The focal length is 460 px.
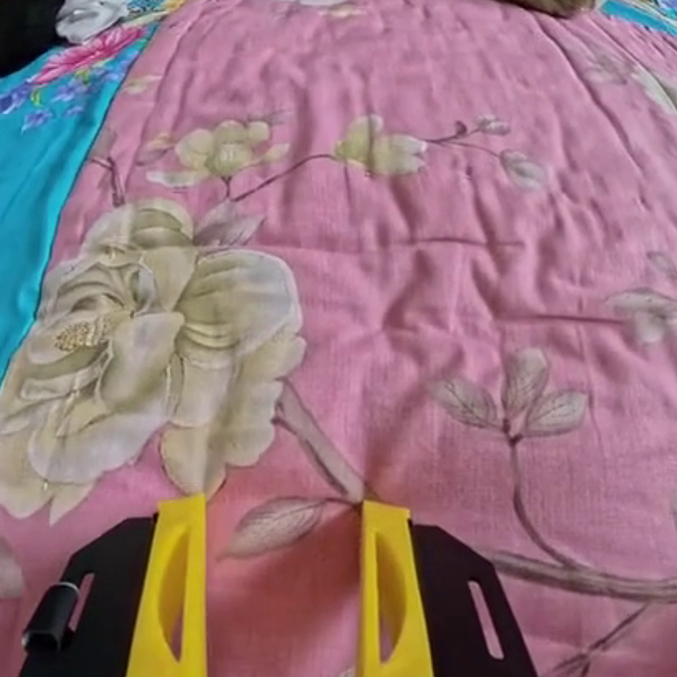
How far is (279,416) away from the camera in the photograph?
0.179 meters

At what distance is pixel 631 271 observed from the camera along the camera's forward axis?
8.96 inches

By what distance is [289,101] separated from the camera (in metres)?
0.300

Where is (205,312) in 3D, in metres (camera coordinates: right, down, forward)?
(-0.061, -0.014, 0.216)

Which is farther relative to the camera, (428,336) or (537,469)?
(428,336)

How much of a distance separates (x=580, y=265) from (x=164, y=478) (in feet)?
0.724

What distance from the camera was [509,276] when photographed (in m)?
0.224

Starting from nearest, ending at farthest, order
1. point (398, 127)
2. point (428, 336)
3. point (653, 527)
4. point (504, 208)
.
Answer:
point (653, 527), point (428, 336), point (504, 208), point (398, 127)

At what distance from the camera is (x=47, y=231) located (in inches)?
10.47

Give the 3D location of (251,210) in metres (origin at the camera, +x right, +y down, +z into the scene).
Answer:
(-0.045, -0.070, 0.252)

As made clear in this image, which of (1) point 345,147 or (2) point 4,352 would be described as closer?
(2) point 4,352

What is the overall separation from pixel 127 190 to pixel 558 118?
0.285 meters

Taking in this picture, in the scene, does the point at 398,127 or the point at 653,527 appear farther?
the point at 398,127

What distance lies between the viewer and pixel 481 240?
0.236m

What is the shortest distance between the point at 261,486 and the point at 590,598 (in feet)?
0.422

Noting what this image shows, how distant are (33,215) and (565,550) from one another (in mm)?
352

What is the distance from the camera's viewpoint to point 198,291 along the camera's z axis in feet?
0.739

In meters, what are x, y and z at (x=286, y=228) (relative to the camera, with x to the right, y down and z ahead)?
(-0.025, -0.057, 0.241)

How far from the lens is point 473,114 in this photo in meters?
0.294

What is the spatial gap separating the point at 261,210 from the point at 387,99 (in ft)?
0.409

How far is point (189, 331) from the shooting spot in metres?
0.210

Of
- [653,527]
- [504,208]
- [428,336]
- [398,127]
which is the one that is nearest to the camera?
[653,527]

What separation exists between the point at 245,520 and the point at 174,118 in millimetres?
282
